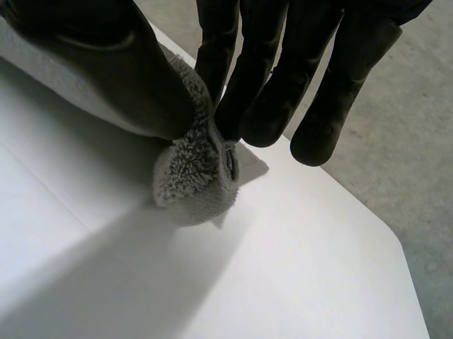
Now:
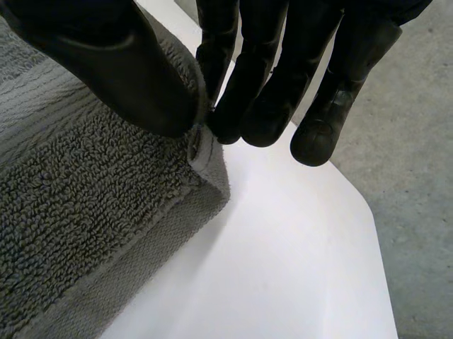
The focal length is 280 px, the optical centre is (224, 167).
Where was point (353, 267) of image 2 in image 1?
[385, 280]
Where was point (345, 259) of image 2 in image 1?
[378, 274]
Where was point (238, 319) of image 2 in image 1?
[308, 297]
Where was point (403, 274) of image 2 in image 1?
[440, 301]
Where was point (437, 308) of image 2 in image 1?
out of view
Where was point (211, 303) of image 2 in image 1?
[291, 285]
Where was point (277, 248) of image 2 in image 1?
[325, 260]
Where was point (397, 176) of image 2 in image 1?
[418, 209]
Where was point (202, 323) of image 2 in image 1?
[288, 295]
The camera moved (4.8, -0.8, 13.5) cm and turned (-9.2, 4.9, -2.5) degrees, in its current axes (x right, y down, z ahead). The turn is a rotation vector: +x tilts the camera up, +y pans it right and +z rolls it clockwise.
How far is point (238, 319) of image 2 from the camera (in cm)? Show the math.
In image 1: (308, 297)
Lens distortion: small
Corrected for the turn = (308, 297) rotated by (9.2, -4.9, 2.5) degrees = (274, 246)
Parallax in y = 246 − 319 = -73 px
Pixels from centre = 246 − 167 = 79 px
Depth = (focal length × move down − pixels from centre × move ahead) / parallax = (280 × (-0.8) − 79 × 13.5) / (-73) = (-224 − 1066.5) / (-73) = -1290.5 / (-73) = 17.7 cm
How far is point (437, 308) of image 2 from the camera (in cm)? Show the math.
In image 1: out of view, so can't triangulate
Estimated depth ≈ 61.1 cm
